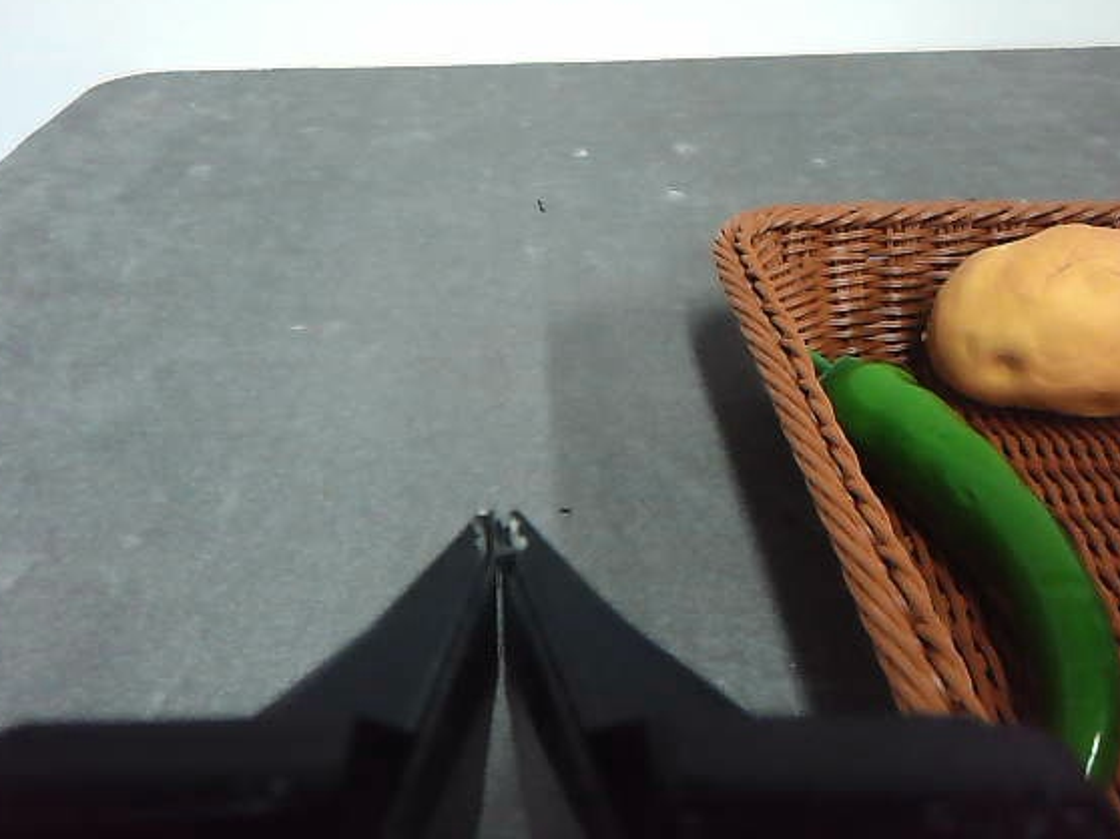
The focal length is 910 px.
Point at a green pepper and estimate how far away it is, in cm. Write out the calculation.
Pixel: (978, 508)
Opposite edges: (957, 573), (1051, 514)
Size in the image = √((1051 - 957)² + (573 - 514)²) = 111 px
Real size ≈ 3.0 cm
Distance = focal length · real size / size in the image = 910 · 3.0 / 111 = 24.6 cm
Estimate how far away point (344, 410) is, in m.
0.36
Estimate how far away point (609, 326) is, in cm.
40.6
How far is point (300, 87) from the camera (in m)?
0.71
